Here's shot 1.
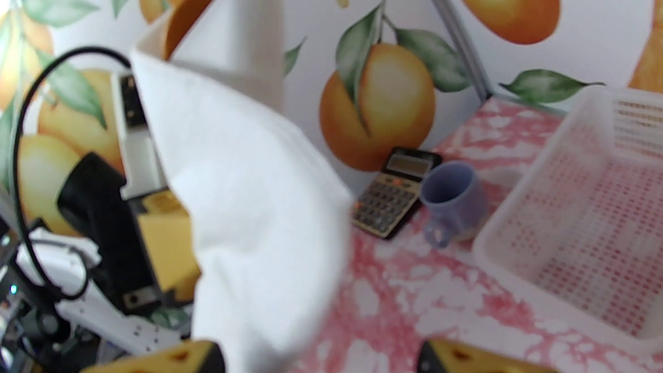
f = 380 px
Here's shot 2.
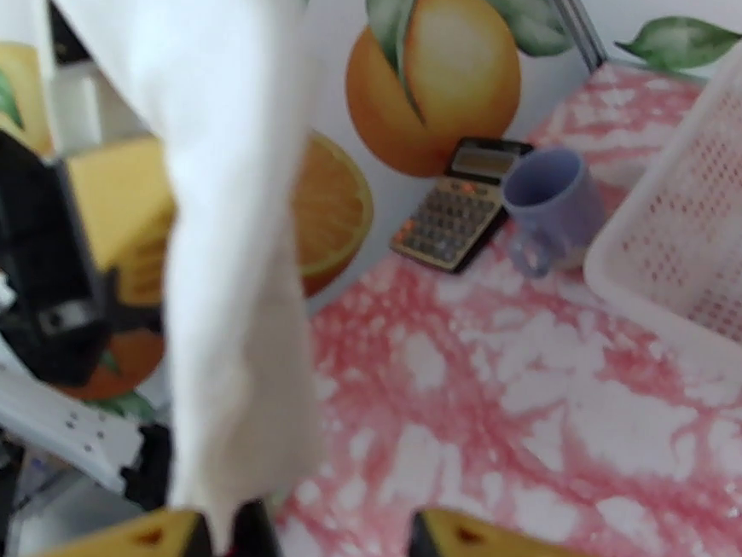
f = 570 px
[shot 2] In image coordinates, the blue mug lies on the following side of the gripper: right.
